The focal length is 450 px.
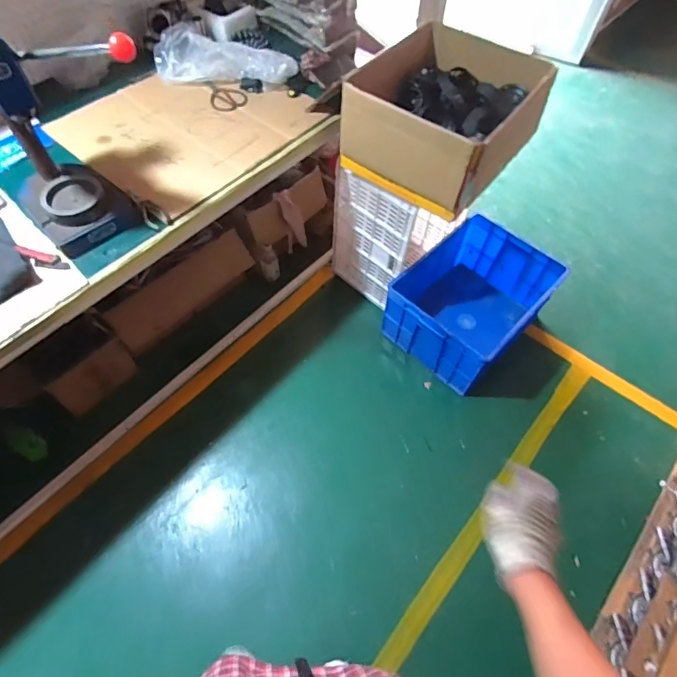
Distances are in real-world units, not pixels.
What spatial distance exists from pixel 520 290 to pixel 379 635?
4.324 ft

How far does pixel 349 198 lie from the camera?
1.496m

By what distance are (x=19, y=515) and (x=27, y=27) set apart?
1324 millimetres

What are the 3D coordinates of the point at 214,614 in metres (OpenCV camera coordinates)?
(-0.349, 0.776, 1.260)

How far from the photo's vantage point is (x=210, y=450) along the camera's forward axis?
1493mm

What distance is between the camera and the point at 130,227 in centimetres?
103.0

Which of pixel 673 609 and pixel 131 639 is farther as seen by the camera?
pixel 131 639

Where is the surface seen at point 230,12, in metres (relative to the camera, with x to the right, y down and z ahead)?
(-0.362, -1.090, 1.497)

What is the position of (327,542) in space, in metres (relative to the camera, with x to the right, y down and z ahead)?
(-0.033, 0.617, 1.353)

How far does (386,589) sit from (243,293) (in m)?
1.160

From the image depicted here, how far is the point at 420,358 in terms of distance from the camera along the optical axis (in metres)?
1.630

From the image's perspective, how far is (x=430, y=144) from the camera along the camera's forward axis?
1089mm

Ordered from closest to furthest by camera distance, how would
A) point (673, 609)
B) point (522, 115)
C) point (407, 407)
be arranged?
1. point (673, 609)
2. point (522, 115)
3. point (407, 407)

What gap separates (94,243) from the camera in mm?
994

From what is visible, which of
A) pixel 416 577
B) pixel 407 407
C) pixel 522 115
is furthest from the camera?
pixel 407 407

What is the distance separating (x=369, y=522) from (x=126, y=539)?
727mm

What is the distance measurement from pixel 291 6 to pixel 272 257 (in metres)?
0.814

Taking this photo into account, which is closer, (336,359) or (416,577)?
(416,577)

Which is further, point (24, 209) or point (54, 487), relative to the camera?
point (54, 487)

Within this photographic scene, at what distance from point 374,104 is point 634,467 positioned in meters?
1.379

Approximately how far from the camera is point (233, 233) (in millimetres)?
1627

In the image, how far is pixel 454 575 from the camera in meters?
1.249

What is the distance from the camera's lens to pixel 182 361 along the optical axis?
1763 millimetres
